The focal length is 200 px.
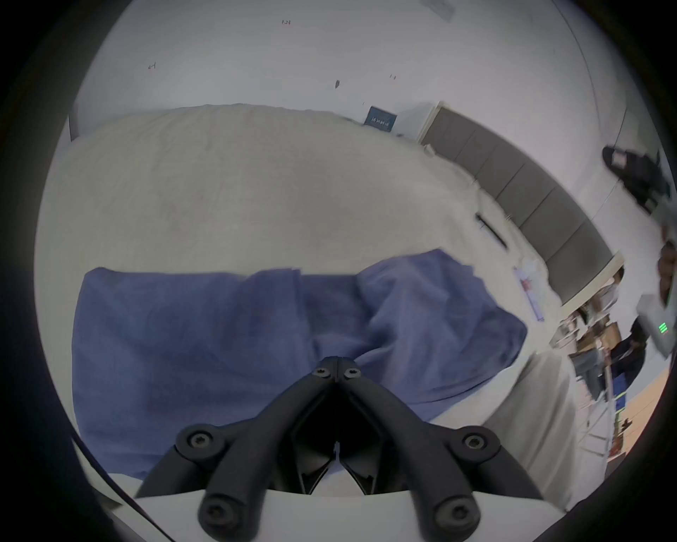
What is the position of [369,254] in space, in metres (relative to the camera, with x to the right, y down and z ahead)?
(0.036, -0.020, 0.238)

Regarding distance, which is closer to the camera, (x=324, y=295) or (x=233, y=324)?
(x=233, y=324)

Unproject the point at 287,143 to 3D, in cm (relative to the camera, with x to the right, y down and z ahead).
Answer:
(-10.9, -26.8, 35.5)

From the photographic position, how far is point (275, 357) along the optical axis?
0.425 ft

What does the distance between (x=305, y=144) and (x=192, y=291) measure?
0.391 m

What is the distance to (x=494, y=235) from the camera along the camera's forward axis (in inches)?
18.66

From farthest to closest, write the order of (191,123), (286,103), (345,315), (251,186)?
(286,103) > (191,123) > (251,186) > (345,315)

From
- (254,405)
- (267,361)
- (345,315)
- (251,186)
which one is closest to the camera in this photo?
(254,405)

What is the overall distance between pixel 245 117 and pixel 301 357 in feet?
2.110

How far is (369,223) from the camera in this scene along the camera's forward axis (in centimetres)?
27.6

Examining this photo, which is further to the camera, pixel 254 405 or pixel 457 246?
pixel 457 246

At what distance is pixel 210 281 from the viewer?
144mm

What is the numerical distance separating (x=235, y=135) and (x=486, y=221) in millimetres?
721

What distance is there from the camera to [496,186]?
602 millimetres

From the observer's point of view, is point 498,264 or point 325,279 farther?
point 498,264

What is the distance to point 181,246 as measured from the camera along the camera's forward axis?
15.5cm

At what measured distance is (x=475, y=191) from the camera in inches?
24.99

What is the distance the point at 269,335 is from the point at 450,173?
877 millimetres

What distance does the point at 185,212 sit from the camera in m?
0.178

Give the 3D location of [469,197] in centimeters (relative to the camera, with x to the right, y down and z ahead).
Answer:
(45.0, -25.6, 56.4)

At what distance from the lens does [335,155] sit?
15.14 inches

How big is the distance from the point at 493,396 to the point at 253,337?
0.299m

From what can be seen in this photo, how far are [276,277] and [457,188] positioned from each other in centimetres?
67.6
